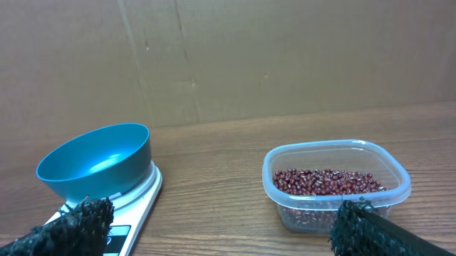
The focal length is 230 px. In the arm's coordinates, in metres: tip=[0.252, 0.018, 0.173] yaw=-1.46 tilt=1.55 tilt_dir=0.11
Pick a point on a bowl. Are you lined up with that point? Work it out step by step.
Bowl: at (115, 145)
Going straight down, the gripper lands: below the image
Gap right in the image ≈ -0.236 m
Gap up in the image ≈ 0.313 m
Image right, in the arm's axes = (cos(yaw), sin(yaw)) = (cos(-1.46), sin(-1.46)) = (0.111, -0.994)
Image up, in the arm's axes = (-sin(yaw), cos(yaw)) = (0.994, 0.111)
Move = gap right × image right + gap up × image up = -0.236 × (0.111, -0.994) + 0.313 × (0.994, 0.111) = (0.285, 0.269) m
New position = tip + move = (0.252, 0.018) + (0.285, 0.269) = (0.537, 0.287) m
Length of the move = √(0.285² + 0.269²) = 0.392 m
Lined up (within 0.02 m)? 0.392 ≥ 0.02, so no
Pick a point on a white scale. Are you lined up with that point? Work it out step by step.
White scale: at (133, 203)
Going straight down, the gripper lands: below the image
Gap right in the image ≈ -0.167 m
Gap up in the image ≈ 0.195 m
Image right, in the arm's axes = (cos(yaw), sin(yaw)) = (cos(-1.46), sin(-1.46)) = (0.111, -0.994)
Image up, in the arm's axes = (-sin(yaw), cos(yaw)) = (0.994, 0.111)
Move = gap right × image right + gap up × image up = -0.167 × (0.111, -0.994) + 0.195 × (0.994, 0.111) = (0.175, 0.188) m
New position = tip + move = (0.252, 0.018) + (0.175, 0.188) = (0.427, 0.206) m
Length of the move = √(0.175² + 0.188²) = 0.257 m
Lined up (within 0.02 m)? 0.257 ≥ 0.02, so no
